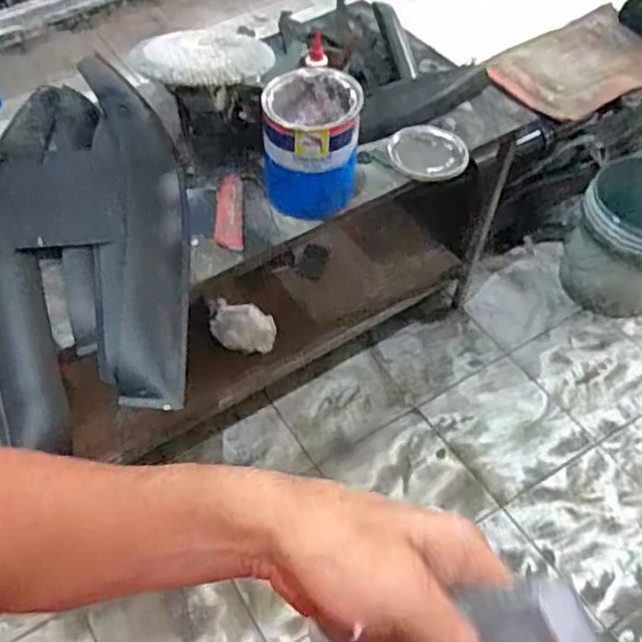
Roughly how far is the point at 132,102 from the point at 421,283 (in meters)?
0.959

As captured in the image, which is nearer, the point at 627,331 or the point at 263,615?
the point at 263,615

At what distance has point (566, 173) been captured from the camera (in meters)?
2.131

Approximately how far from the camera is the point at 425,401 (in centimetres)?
182.4

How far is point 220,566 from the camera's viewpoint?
325 millimetres

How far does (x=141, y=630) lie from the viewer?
141.5 cm

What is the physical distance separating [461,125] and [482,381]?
2.329 feet

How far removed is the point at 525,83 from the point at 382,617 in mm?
1993

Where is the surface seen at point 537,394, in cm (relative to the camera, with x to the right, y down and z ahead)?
(57.0, 19.7, 188.1)

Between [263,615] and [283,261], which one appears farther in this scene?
[283,261]

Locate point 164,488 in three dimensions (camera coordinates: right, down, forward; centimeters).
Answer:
(-8.0, 8.5, 32.9)

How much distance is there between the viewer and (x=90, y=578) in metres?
0.343

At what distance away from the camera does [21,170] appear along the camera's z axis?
4.417 feet

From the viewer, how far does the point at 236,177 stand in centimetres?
131.6

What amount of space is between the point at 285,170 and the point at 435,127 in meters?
0.435

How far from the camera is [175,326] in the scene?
109.8 centimetres

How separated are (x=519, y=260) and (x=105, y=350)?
1539 mm

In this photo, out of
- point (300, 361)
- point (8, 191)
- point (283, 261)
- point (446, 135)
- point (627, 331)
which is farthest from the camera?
point (627, 331)

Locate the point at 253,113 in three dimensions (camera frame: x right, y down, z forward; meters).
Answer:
(-0.150, -0.445, 1.425)

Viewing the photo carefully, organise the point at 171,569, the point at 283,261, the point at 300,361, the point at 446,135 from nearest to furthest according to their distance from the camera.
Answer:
1. the point at 171,569
2. the point at 446,135
3. the point at 300,361
4. the point at 283,261

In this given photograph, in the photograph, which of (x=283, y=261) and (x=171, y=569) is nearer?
(x=171, y=569)

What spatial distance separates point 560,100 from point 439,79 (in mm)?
600

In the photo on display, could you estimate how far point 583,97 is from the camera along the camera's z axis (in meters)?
2.028
